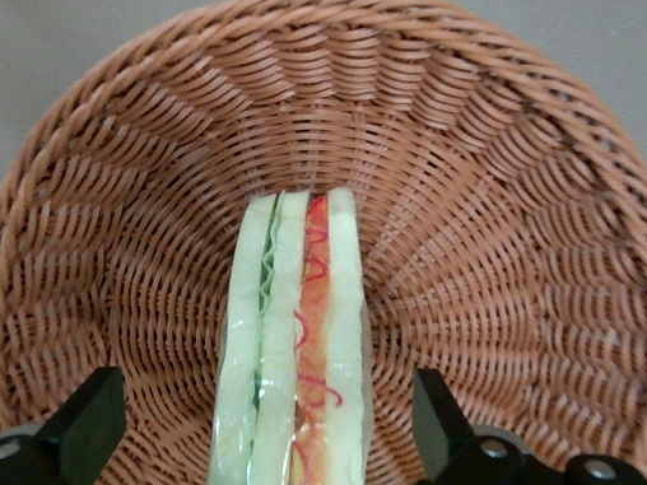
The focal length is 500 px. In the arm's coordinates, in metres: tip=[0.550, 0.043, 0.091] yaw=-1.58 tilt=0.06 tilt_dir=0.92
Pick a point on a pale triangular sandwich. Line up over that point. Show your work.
Pale triangular sandwich: pixel (293, 351)
Spot straight below the gripper: (274, 369)
Error right in the image ≈ 0.006 m
Error up in the image ≈ 0.005 m
Image right, in the arm's axes = (cos(yaw), sin(yaw)) = (cos(-1.58), sin(-1.58)) = (-0.009, -1.000)
Image up, in the arm's axes = (-sin(yaw), cos(yaw)) = (1.000, -0.009)
Move = error right × image right + error up × image up = 0.006 × (-0.009, -1.000) + 0.005 × (1.000, -0.009) = (0.005, -0.006) m
Goal = tip + move = (0.550, 0.043) + (0.005, -0.006) = (0.555, 0.037) m
Length of the move = √(0.005² + (-0.006)²) = 0.008 m
Lined up to begin with (within 0.02 m)? 0.008 < 0.02, so yes
